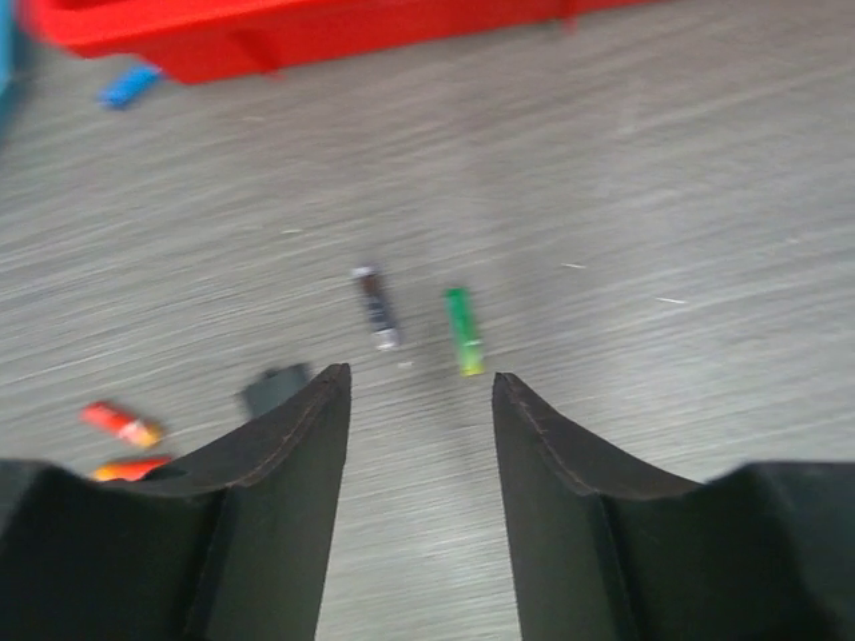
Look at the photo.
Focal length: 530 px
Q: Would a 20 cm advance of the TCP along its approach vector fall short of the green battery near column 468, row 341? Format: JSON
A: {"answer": false}
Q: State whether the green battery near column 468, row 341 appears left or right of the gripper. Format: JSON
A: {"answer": "right"}
